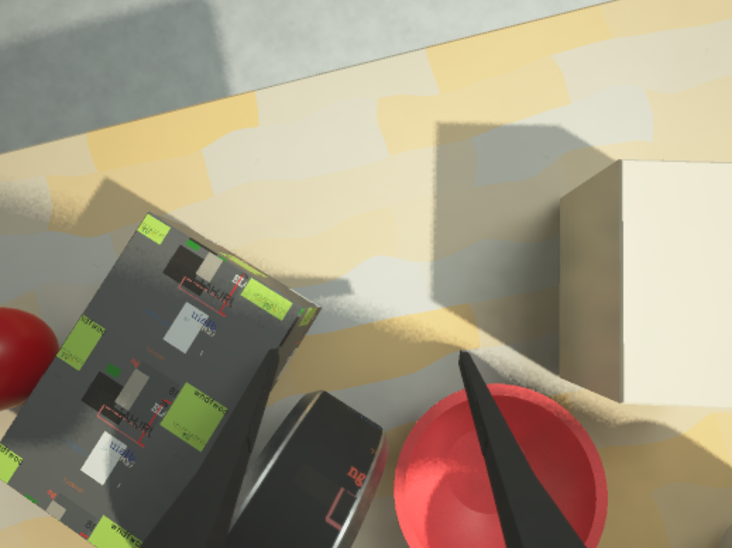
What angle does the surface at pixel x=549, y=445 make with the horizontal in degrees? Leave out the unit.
43

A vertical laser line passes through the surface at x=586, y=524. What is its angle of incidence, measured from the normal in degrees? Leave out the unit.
70

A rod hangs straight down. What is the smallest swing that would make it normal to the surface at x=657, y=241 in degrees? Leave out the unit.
0

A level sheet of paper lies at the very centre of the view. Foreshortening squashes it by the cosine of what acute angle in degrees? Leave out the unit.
6

